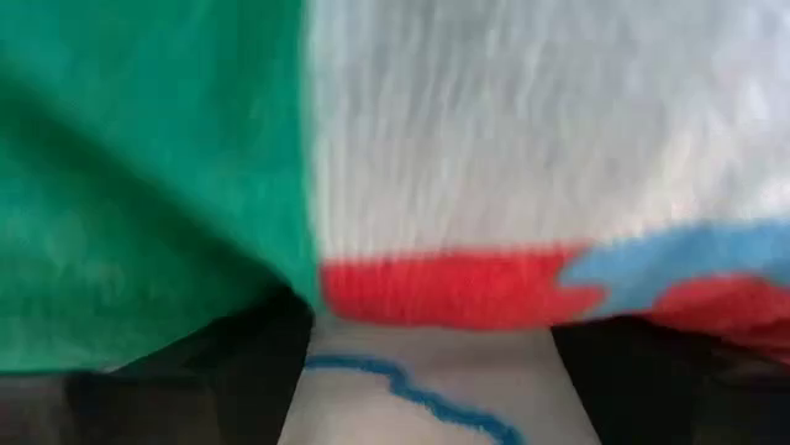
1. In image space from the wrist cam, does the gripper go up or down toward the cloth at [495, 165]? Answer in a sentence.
In the gripper's camera frame, the direction toward the cloth at [495, 165] is up.
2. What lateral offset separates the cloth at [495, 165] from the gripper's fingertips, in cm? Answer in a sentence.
For the fingers to line up with the cloth at [495, 165], the hand should shift 0.4 cm right.
